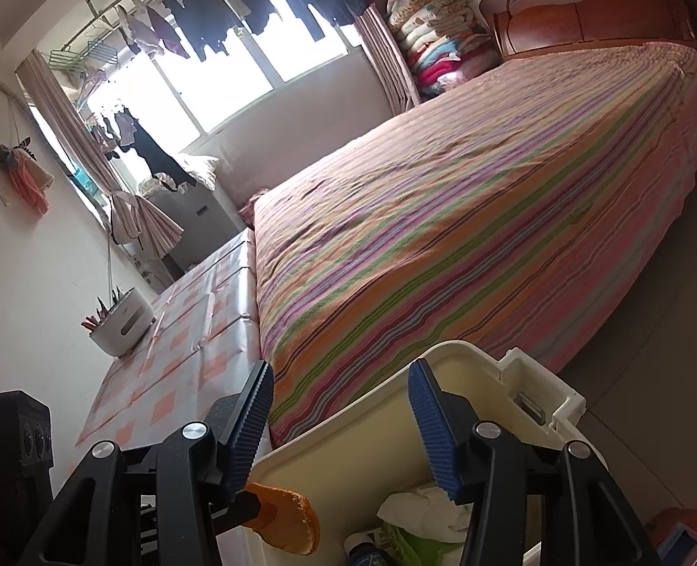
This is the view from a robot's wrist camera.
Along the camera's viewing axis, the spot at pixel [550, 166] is 38.3 cm out.
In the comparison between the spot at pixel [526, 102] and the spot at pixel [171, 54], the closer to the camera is the spot at pixel [526, 102].
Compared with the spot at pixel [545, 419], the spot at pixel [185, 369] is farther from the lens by 30.2 cm.
